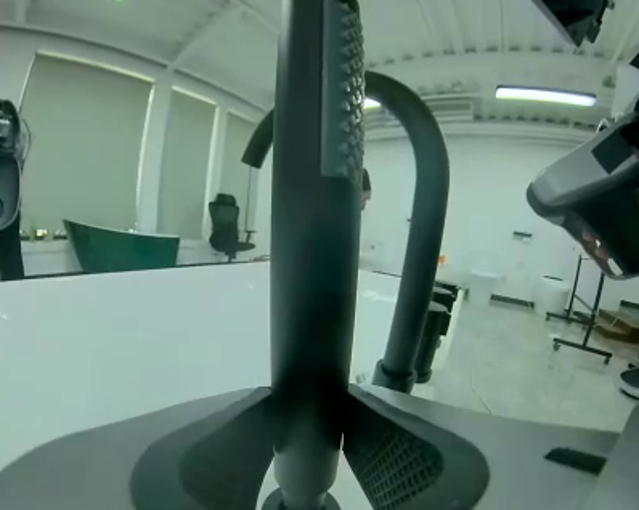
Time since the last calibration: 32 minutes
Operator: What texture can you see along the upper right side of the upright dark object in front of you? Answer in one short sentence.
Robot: It has a bumpy, knurled-looking texture.
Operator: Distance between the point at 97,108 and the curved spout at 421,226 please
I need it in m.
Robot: around 3.46 m
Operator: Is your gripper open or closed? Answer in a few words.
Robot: Closed around a dark upright object
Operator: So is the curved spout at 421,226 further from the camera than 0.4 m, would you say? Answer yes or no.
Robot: no
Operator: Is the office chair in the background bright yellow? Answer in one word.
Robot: No
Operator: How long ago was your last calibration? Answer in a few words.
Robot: 32 minutes ago
